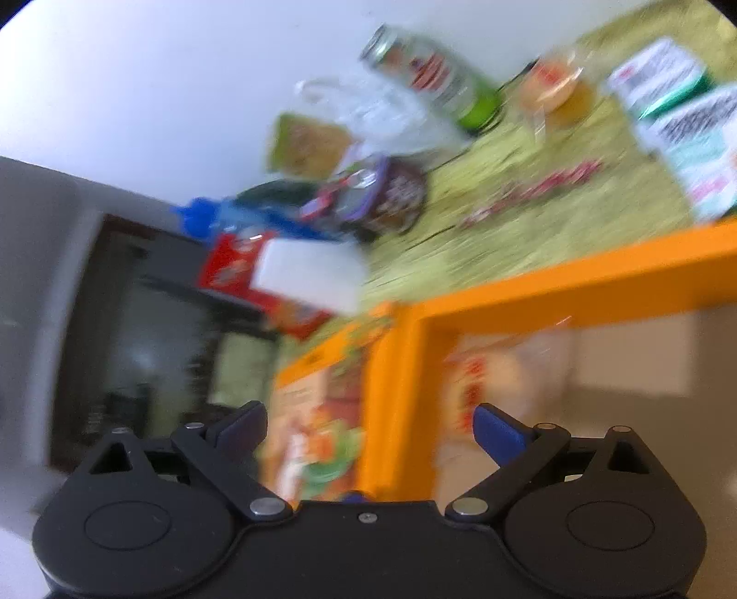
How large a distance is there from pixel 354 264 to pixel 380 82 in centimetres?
27.0

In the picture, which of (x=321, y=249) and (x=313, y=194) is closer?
(x=321, y=249)

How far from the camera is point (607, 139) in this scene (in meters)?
0.197

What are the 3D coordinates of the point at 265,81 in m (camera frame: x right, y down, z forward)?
(-0.150, -0.343, 0.385)

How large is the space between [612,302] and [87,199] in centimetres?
370.0

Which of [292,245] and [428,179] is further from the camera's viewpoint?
[292,245]

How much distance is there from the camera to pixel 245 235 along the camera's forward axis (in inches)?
21.76

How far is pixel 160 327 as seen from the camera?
3.590 metres

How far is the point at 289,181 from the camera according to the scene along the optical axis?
56.6 cm

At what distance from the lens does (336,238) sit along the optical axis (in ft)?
1.768

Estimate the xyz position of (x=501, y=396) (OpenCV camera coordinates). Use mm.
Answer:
(79, 44, 194)

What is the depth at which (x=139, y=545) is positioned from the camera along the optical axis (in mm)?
39

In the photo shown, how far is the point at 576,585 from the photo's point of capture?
3.3 cm

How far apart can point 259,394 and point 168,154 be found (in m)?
0.936

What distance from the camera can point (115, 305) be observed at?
3038 mm

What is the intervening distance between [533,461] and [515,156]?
0.320 meters

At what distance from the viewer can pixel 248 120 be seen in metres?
0.470

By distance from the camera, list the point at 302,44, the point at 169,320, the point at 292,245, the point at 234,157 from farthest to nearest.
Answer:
the point at 169,320 → the point at 234,157 → the point at 292,245 → the point at 302,44

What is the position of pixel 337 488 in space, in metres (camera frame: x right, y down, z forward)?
(-0.036, 0.180, 0.346)

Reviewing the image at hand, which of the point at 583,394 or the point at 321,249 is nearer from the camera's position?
the point at 583,394

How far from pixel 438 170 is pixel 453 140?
6.3 cm

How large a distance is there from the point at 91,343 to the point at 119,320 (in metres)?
0.486

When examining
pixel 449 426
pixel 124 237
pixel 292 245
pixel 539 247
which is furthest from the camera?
pixel 124 237
